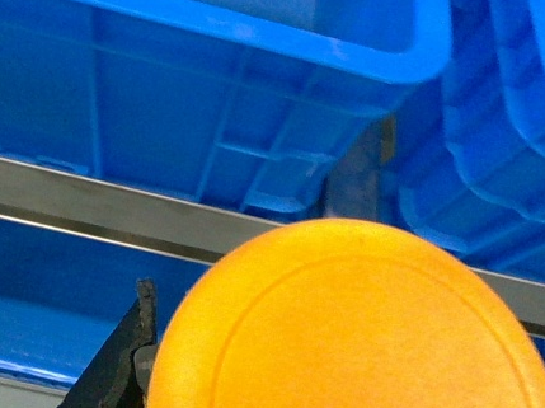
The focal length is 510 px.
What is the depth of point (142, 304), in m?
0.089
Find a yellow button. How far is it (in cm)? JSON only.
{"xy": [352, 362], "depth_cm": 6.7}
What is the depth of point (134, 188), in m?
0.304
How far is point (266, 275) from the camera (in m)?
0.071
